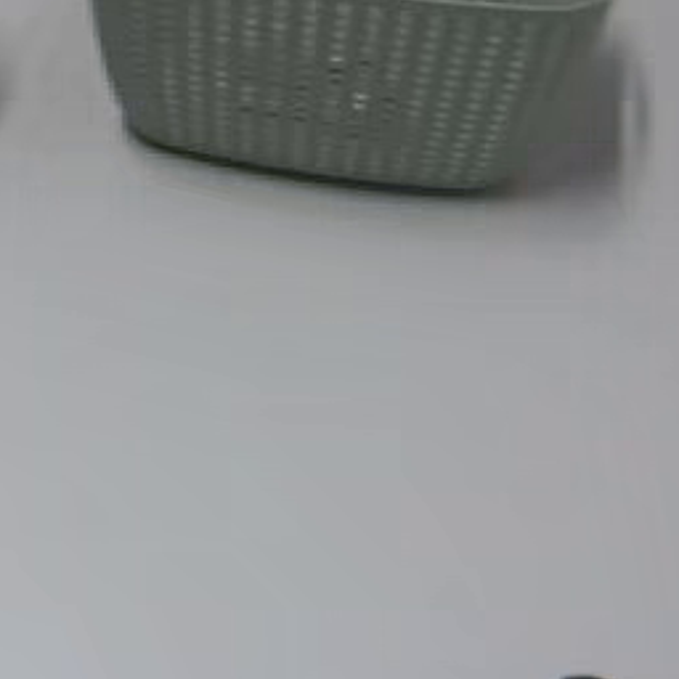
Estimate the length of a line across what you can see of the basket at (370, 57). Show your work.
True span: about 17.6 cm
Edge pixels: (104, 61), (579, 61)
Apparent span = 579 - 104 = 475 px
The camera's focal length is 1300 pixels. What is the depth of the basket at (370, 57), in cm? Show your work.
Depth = focal length * true span / apparent span = 1300 * 17.6 / 475 = 48.2 cm
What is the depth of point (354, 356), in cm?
46.4
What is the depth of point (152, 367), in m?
0.457
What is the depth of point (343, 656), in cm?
38.9
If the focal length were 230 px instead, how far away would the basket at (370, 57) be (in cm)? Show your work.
Depth = focal length * true span / apparent span = 230 * 17.6 / 475 = 8.5 cm
